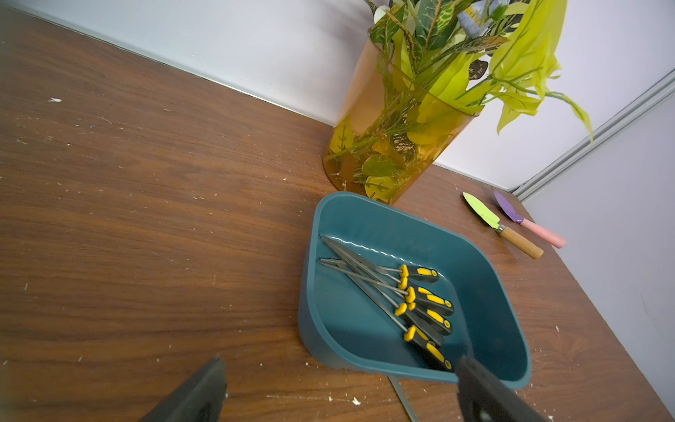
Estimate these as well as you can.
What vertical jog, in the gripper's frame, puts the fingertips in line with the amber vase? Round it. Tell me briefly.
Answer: Roughly 6cm up.
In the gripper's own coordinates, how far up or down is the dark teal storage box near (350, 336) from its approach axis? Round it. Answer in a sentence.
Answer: It's 11cm down.
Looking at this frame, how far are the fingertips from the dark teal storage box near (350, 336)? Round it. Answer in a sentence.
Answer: The gap is 15cm.
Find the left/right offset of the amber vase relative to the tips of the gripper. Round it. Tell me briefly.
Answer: About 7cm right, I think.
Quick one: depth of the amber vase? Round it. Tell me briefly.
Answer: About 29cm from the camera.
